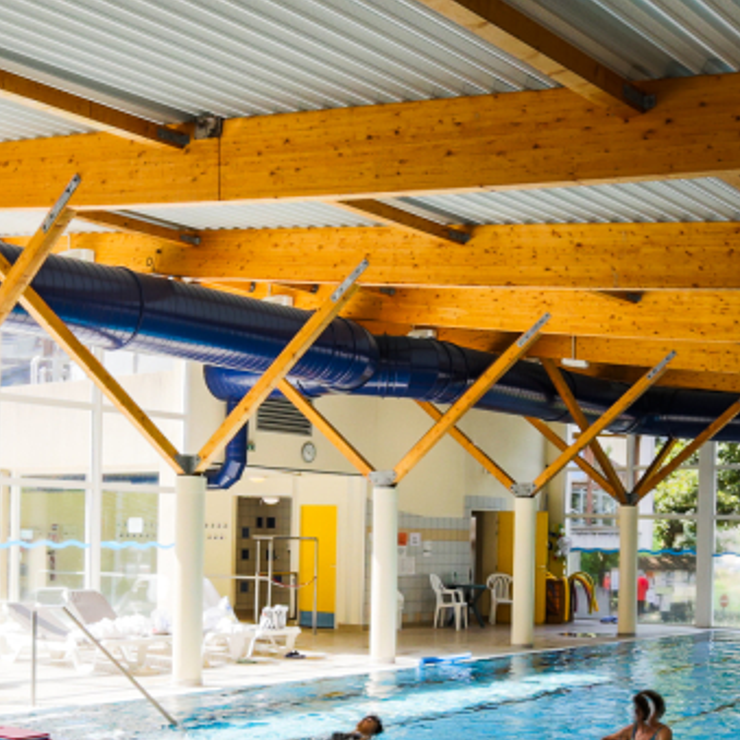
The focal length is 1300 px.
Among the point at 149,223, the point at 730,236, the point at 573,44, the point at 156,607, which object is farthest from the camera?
the point at 156,607

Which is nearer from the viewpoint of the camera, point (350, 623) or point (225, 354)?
point (225, 354)

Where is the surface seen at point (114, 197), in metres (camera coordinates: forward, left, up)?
(9.08, 1.76, 1.17)

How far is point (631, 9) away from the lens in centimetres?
617

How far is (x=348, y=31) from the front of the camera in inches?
264

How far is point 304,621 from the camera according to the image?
817 inches

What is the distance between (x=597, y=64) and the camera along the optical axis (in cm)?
682

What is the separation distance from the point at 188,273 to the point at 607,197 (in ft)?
15.6

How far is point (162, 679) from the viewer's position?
13292 mm

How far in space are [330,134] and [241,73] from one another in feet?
2.72

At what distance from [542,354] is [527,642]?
4.08 m

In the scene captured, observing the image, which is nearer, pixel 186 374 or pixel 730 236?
pixel 730 236

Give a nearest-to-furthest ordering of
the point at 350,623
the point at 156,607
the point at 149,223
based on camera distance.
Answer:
1. the point at 149,223
2. the point at 156,607
3. the point at 350,623

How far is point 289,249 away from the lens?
12.4 metres

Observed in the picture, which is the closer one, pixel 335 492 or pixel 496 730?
pixel 496 730

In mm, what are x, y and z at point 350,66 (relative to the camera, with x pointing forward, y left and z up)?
(7264, 114, 1607)

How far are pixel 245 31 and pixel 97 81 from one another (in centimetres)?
139

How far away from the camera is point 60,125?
29.7 ft

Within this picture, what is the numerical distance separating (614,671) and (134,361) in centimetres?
819

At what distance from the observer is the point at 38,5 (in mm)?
6502

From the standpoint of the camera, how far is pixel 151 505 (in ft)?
59.8

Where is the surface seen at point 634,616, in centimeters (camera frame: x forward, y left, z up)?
(2145, -440, -412)

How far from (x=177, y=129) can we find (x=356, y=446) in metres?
13.1
